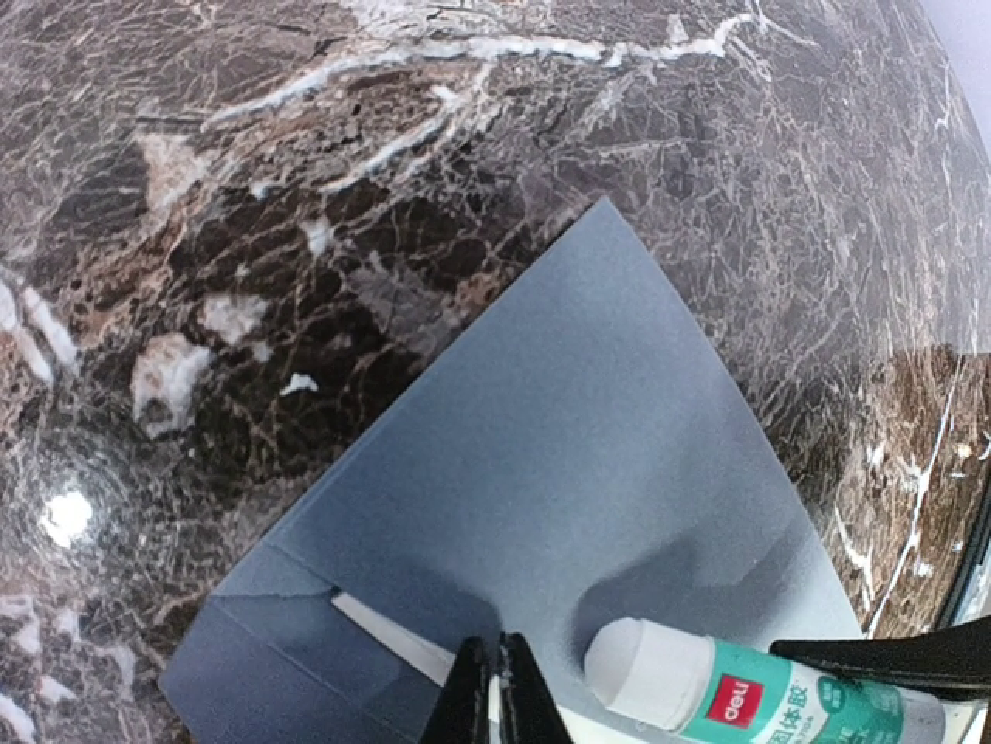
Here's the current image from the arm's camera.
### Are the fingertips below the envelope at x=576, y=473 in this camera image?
Yes

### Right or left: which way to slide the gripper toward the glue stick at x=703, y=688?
Right

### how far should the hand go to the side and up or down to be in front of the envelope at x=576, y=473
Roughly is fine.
Right by 2 cm and up by 3 cm

